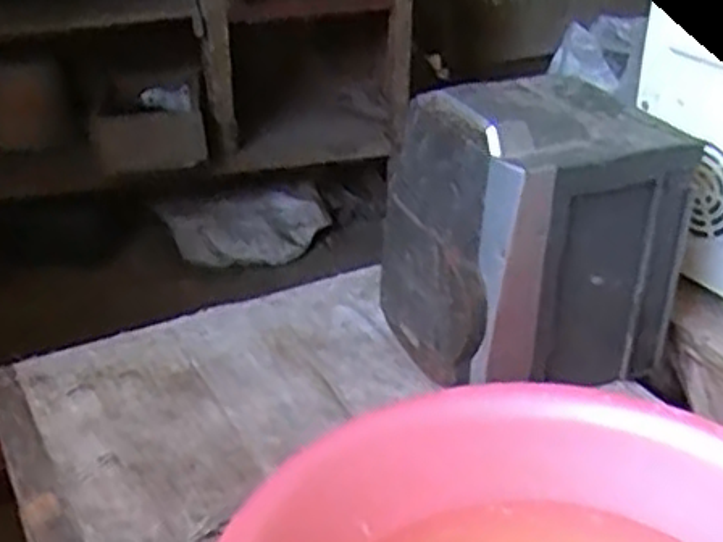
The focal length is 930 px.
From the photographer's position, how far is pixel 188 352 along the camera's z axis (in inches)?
37.12

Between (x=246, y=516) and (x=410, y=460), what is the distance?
0.14 meters

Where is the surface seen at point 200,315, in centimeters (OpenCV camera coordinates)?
(-17.5, 4.8, 101.1)

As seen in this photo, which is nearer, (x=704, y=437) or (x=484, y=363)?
(x=704, y=437)

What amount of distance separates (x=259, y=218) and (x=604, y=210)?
1534 mm

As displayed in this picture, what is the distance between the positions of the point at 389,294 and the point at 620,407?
0.31m

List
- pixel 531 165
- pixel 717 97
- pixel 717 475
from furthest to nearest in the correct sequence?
pixel 717 97 → pixel 531 165 → pixel 717 475

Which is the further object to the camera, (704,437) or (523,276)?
(523,276)

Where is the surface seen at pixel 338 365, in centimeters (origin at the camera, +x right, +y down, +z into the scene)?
(-2.3, 9.2, 90.8)

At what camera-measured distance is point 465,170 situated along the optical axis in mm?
773

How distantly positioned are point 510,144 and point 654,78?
26.2cm

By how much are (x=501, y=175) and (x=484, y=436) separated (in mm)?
208

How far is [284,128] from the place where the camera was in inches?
86.65

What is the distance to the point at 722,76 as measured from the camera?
884 millimetres

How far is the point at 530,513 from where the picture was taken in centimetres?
69.4

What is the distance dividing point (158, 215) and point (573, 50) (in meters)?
1.24

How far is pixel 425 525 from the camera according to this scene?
2.228 feet

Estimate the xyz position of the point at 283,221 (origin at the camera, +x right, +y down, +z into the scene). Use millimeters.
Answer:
(-193, -121, 2289)

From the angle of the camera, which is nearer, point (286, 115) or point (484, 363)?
point (484, 363)

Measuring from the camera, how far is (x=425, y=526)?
0.68m

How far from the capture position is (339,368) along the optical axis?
0.90 metres

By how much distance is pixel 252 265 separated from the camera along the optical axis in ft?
7.45

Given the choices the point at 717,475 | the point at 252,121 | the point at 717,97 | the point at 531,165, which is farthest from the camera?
the point at 252,121
